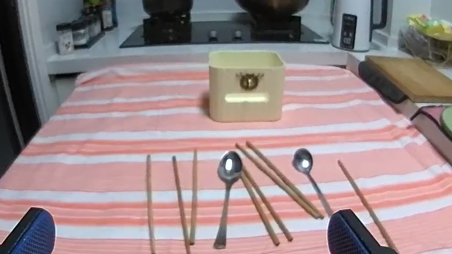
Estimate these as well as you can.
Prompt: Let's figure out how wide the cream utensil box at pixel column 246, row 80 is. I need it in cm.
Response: 15.9 centimeters

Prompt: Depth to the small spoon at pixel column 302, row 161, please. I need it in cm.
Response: 53.7 centimeters

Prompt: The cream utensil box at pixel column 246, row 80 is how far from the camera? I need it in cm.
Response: 66.6 centimeters

